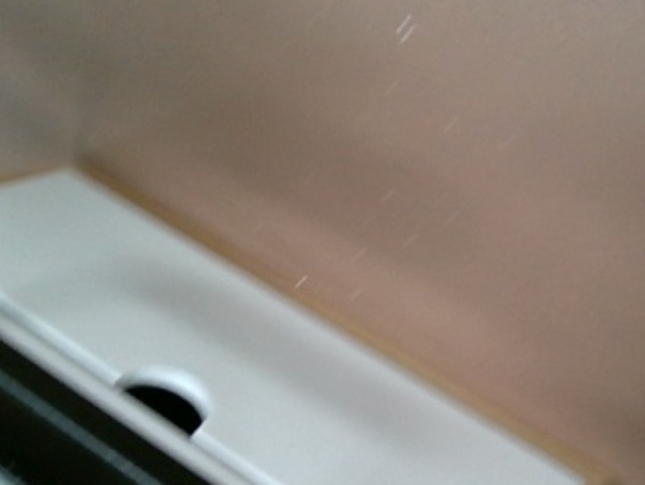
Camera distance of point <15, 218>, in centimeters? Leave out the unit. 35.1
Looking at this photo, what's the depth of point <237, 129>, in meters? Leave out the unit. 0.344
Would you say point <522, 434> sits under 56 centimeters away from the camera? yes
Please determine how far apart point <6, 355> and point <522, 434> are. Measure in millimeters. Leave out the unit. 212
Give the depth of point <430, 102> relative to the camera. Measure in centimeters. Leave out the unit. 28.6
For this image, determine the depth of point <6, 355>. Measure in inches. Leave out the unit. 9.8
